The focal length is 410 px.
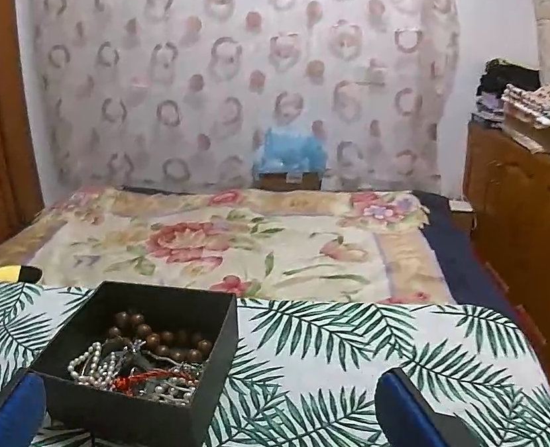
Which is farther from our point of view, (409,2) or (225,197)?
(409,2)

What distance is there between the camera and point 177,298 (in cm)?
33.8

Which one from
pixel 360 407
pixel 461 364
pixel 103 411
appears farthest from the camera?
pixel 461 364

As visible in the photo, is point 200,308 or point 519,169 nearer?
point 200,308

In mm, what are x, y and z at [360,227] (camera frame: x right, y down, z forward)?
(275, 10, 1287)

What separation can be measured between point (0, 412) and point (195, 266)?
0.998 metres

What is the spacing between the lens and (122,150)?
2159 millimetres

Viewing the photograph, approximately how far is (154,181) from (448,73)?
1720mm

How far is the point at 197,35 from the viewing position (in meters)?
1.926

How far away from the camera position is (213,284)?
3.169ft

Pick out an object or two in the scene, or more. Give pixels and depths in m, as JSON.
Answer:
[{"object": "jewelry", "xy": [145, 359], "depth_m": 0.315}]

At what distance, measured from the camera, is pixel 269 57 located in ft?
6.487

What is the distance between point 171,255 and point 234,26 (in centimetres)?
136.2

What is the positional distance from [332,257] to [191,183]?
131.8cm

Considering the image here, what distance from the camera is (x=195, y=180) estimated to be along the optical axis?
2217mm

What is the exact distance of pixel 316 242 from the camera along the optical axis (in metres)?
1.191

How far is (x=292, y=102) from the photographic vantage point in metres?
2.065

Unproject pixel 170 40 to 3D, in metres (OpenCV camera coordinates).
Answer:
(-0.507, -0.968, 1.930)
